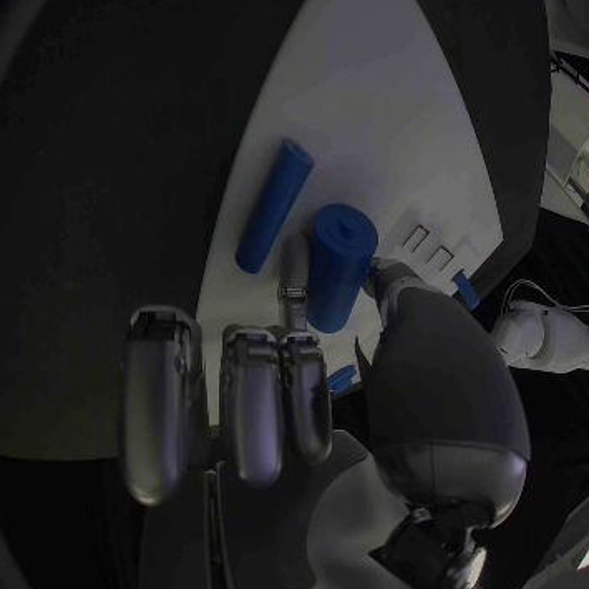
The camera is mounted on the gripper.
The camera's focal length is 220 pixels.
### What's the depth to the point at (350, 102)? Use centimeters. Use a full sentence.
The picture puts the point at (350, 102) at a depth of 7.9 cm.

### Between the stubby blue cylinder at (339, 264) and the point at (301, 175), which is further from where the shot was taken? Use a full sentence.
Looking at the point at (301, 175) and the stubby blue cylinder at (339, 264), the one further back is the stubby blue cylinder at (339, 264).

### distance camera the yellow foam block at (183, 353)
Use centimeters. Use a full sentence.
No yellow foam block in view, so I can't say.

